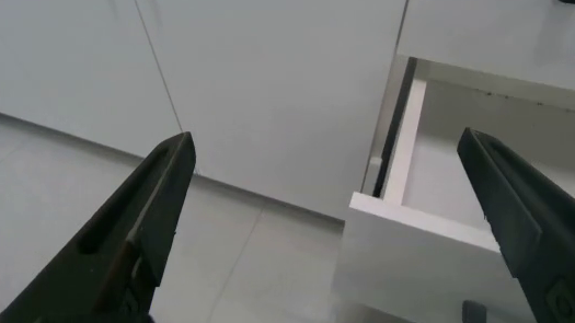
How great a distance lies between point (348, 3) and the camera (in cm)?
40.2

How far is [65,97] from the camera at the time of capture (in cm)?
76.8

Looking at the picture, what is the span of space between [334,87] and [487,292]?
31.2cm

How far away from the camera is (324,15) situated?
1.388 feet

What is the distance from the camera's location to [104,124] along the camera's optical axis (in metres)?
0.790

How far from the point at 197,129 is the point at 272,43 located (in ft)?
0.896

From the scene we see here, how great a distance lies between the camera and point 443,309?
38.4cm

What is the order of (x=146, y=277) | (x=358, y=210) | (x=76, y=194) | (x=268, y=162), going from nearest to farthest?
(x=146, y=277), (x=358, y=210), (x=268, y=162), (x=76, y=194)

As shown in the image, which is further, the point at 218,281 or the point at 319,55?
the point at 218,281

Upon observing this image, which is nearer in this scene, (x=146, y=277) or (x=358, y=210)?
(x=146, y=277)

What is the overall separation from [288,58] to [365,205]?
265 millimetres

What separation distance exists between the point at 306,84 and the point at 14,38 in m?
0.584

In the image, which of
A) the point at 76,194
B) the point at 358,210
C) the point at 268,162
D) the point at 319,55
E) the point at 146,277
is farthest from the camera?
the point at 76,194

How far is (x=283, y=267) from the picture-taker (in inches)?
31.01

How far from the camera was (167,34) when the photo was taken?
0.534 m

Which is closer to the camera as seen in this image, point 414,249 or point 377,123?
point 414,249

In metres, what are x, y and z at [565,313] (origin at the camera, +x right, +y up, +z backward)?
(0.062, -0.034, -0.075)

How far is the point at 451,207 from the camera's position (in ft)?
1.563

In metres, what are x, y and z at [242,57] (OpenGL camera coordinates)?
(-0.066, 0.152, -0.516)

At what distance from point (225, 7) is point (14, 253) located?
2.468ft

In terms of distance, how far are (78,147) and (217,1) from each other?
72.9 centimetres

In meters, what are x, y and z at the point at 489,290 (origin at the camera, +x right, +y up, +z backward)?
(0.190, -0.122, -0.325)

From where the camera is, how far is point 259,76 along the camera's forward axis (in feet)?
1.743
